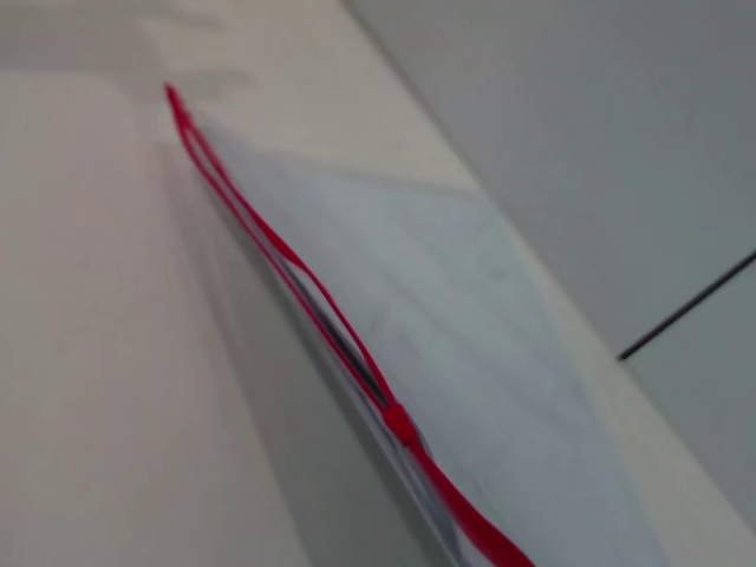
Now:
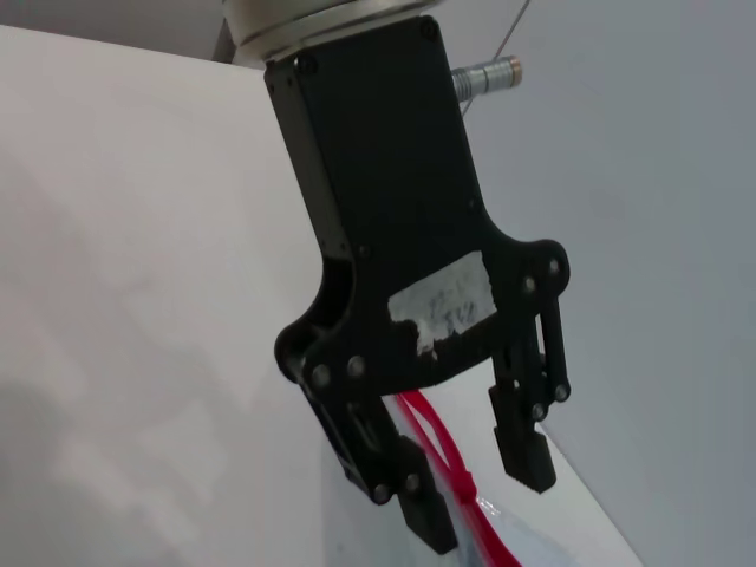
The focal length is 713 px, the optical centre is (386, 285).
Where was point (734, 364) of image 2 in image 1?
[694, 43]
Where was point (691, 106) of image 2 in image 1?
out of view
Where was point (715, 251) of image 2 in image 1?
out of view
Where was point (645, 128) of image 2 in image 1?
out of view
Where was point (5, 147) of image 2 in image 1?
out of view
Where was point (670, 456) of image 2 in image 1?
[614, 168]
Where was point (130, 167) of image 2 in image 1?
out of view
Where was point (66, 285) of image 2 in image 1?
out of view
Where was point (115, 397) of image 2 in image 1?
out of view
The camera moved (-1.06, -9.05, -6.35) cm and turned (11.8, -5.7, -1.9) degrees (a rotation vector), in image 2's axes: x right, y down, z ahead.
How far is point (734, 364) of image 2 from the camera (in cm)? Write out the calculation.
In image 1: (694, 43)
Lens distortion: small
With the camera's turn undone = (694, 43) rotated by (-11.8, 5.7, 1.9) degrees = (771, 202)
Shift in y = 202 − 364 = -162 px
Pixels from centre = 202 − 285 = -83 px
Depth = (focal length × move down − pixels from centre × move ahead) / shift = (713 × (-9.05) − (-83) × (-6.35)) / (-162) = (-6452.65 − 527.05) / (-162) = -6979.7 / (-162) = 43.1 cm
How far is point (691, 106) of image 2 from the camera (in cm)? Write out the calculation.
In image 1: out of view, so can't triangulate
Depth ≈ 45.3 cm
